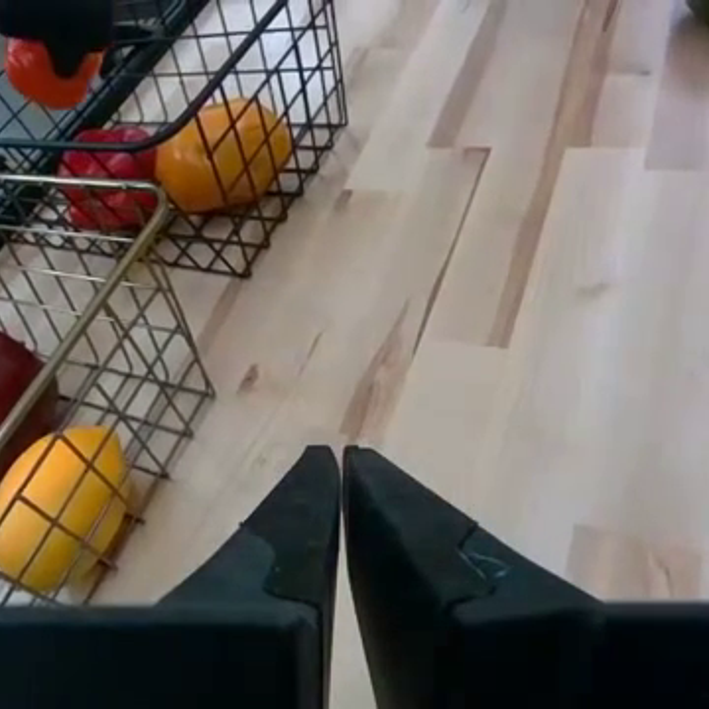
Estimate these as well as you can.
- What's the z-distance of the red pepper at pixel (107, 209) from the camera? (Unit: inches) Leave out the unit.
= 17.0
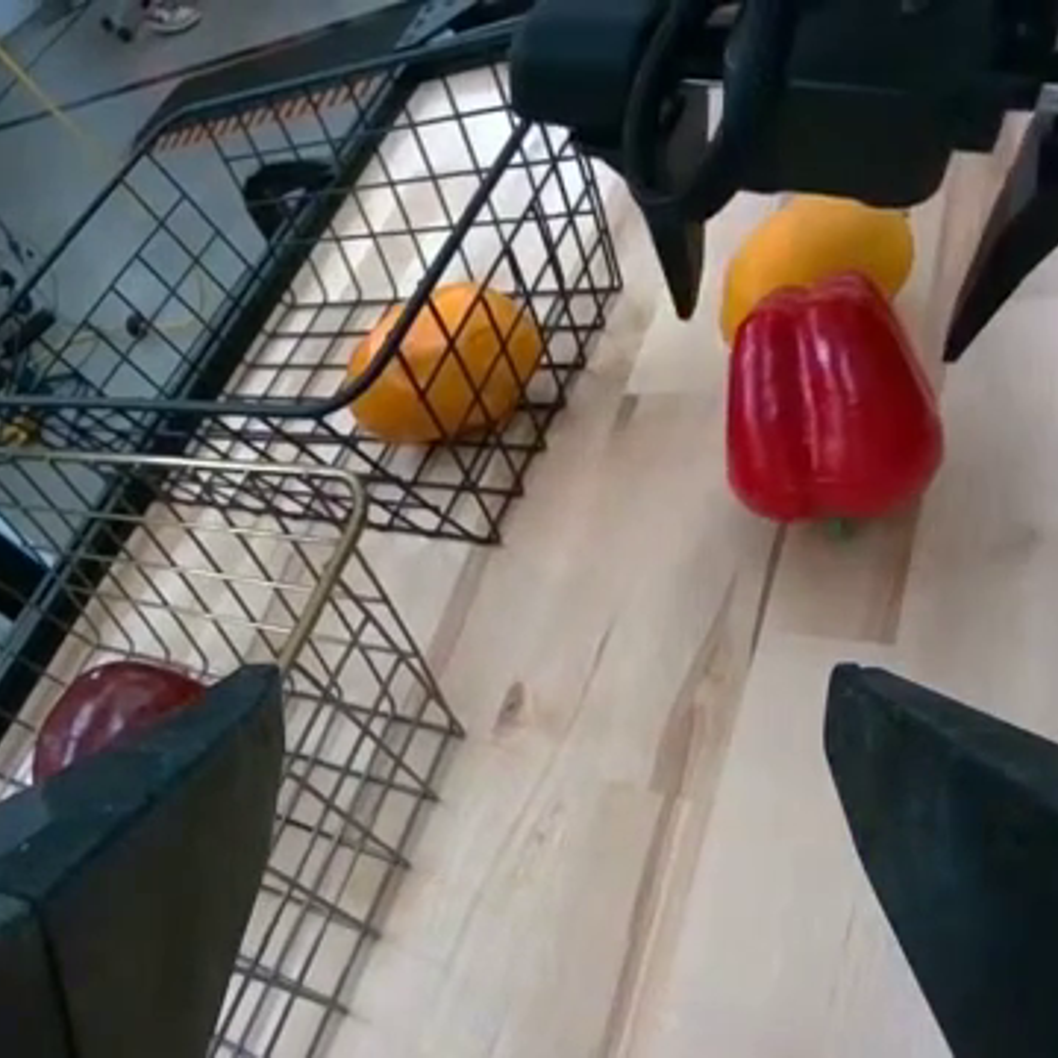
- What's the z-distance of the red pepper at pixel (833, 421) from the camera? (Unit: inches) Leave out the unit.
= 11.8
